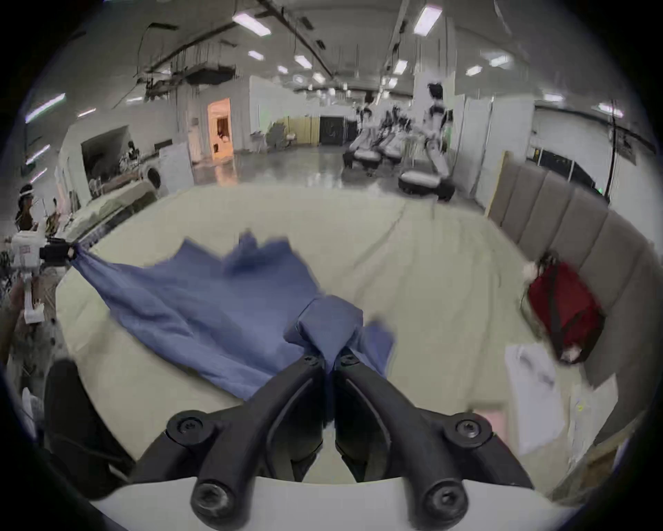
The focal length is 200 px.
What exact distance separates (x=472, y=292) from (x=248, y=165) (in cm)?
511.6

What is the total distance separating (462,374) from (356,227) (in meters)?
0.48

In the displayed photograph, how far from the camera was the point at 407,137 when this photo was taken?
282.5 cm

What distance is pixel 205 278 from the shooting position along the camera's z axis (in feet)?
1.21

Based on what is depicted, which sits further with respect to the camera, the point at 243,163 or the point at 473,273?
the point at 243,163

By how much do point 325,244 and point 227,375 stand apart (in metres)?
0.39

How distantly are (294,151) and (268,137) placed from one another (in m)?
1.03

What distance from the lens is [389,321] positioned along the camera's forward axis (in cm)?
32.0

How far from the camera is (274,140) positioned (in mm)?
5485

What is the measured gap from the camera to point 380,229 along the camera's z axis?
587mm

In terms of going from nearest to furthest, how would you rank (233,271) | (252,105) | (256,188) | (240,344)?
(240,344), (233,271), (256,188), (252,105)

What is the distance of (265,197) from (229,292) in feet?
1.96

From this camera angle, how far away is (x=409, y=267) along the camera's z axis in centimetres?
44.2

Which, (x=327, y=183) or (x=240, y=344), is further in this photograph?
(x=327, y=183)

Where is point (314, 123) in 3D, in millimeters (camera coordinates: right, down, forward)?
(-652, -5489, 6278)

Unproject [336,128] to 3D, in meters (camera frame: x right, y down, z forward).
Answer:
(0.204, -5.363, 6.435)

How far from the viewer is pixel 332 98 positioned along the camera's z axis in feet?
18.42

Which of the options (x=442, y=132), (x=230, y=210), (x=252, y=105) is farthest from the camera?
(x=252, y=105)

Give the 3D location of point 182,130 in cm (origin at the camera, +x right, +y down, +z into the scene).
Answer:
(-546.3, -496.2, 461.2)

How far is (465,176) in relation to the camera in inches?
105.12

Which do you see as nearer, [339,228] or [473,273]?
[473,273]

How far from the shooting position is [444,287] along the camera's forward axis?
1.268 feet

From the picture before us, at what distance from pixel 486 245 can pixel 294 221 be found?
2.207ft
